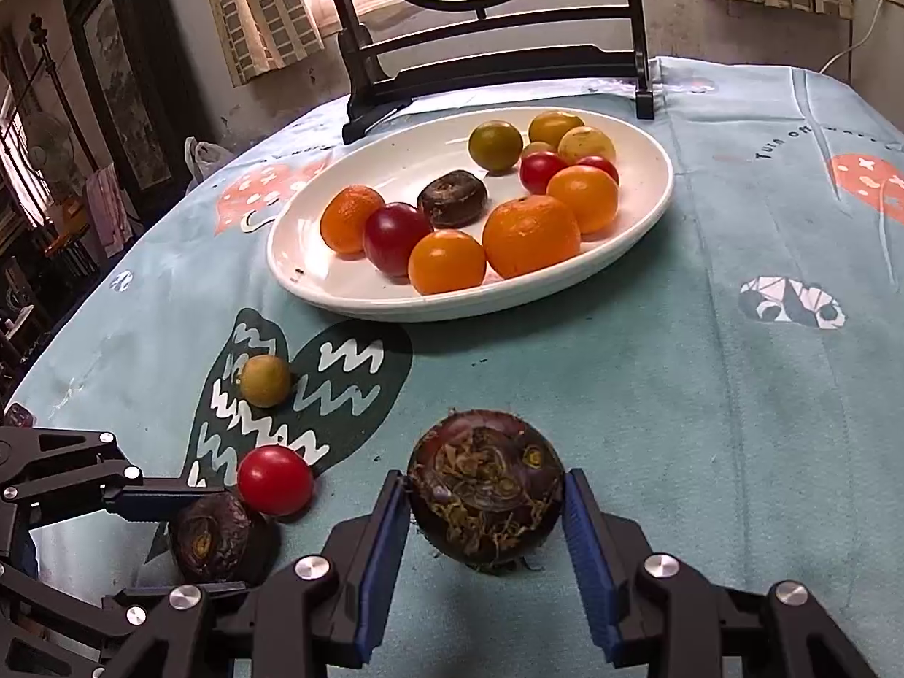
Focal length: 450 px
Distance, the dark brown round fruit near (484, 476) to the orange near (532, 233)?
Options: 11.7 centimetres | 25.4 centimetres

11.7 centimetres

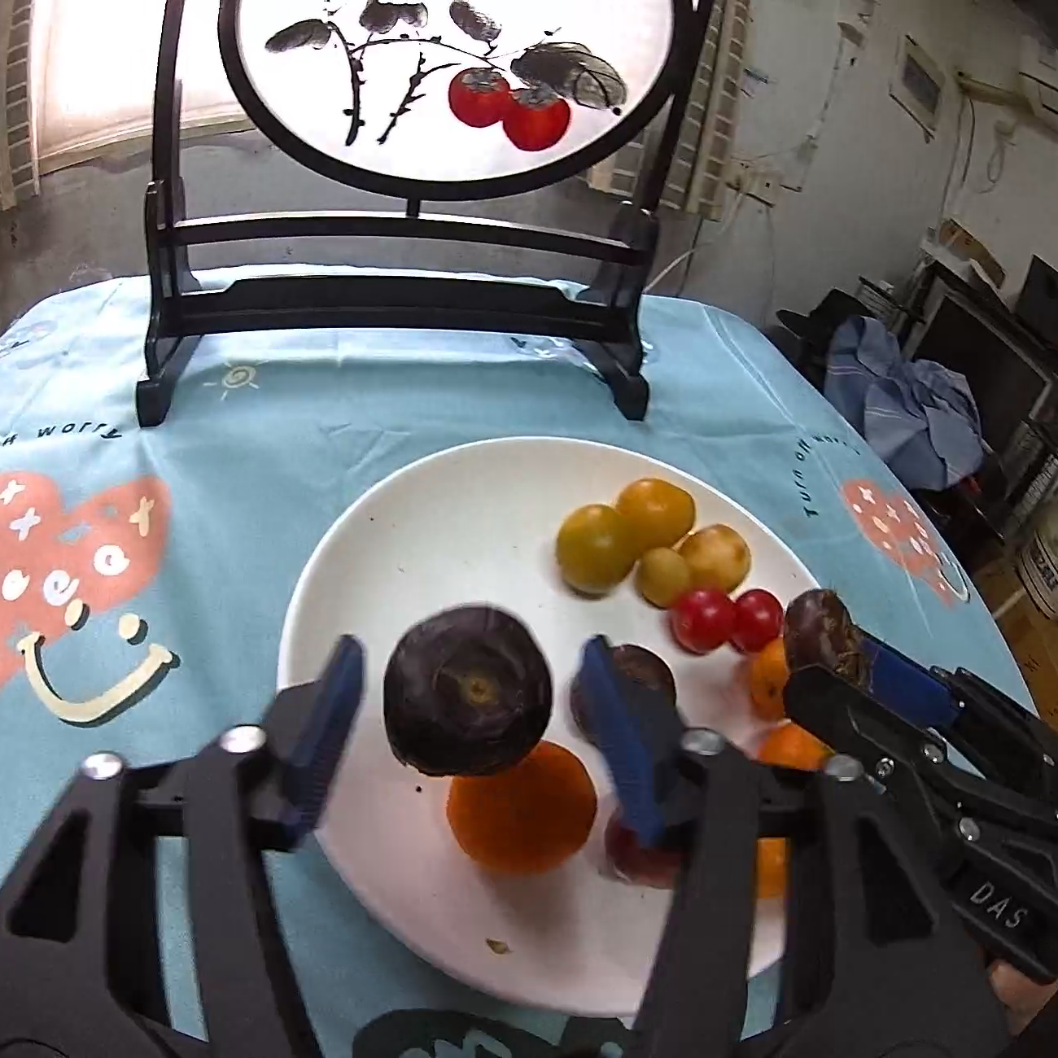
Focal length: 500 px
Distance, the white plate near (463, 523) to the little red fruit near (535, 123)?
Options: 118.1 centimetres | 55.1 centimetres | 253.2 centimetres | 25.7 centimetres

25.7 centimetres

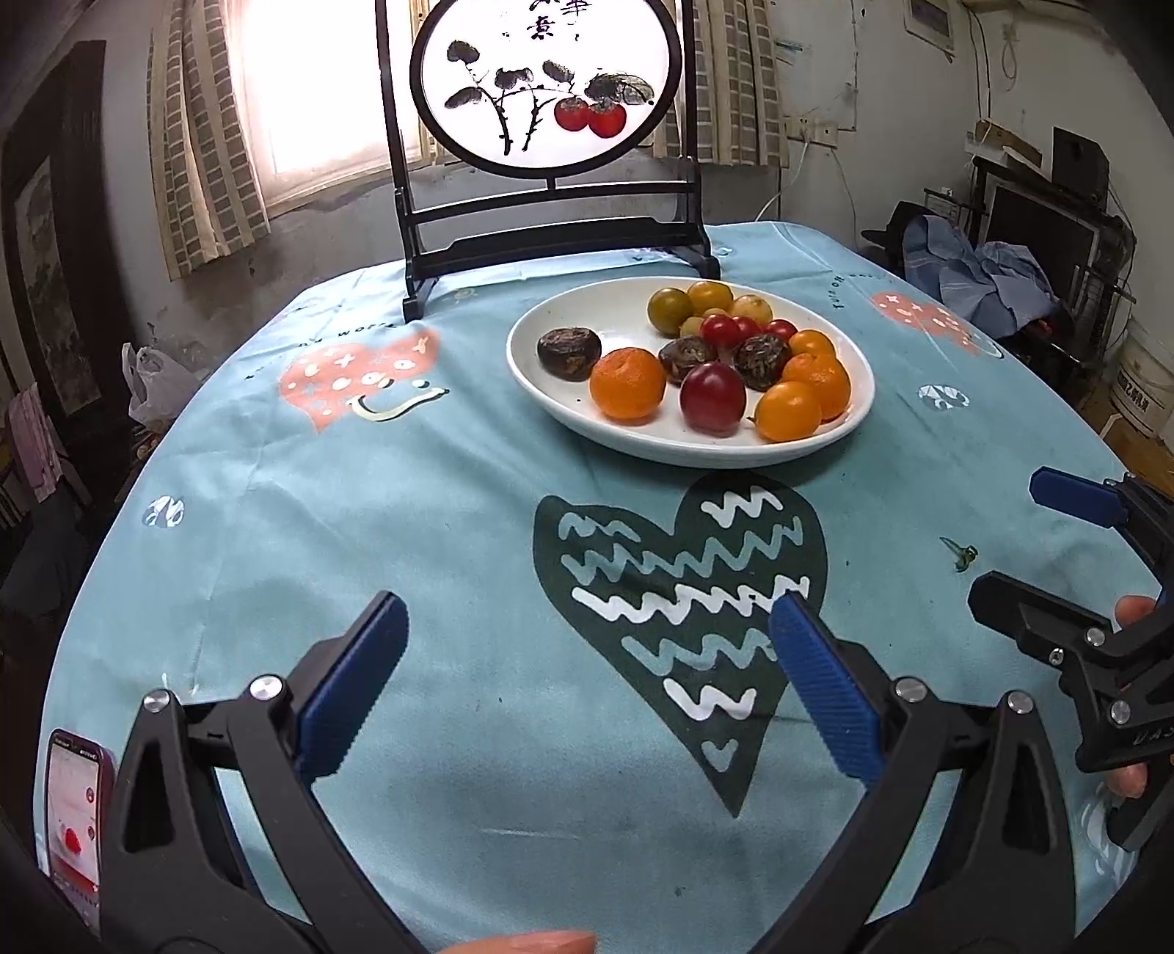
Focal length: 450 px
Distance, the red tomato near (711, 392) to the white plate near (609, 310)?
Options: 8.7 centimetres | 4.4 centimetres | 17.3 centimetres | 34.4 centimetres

17.3 centimetres

